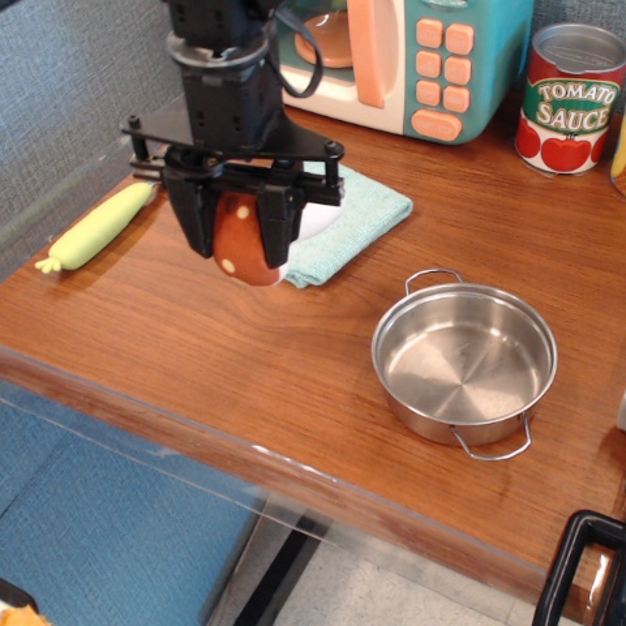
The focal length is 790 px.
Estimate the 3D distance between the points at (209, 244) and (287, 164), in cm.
6.6
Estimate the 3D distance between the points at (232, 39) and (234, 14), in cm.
1.0
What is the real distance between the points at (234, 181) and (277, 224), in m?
0.028
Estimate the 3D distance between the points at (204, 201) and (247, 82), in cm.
7.8
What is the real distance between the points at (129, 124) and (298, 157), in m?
0.080
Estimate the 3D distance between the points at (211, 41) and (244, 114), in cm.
3.3
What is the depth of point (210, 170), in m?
0.368
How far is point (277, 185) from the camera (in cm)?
35.7
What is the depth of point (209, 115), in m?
0.339
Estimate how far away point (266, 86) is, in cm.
35.3
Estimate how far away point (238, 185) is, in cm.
37.1
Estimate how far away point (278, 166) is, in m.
0.360
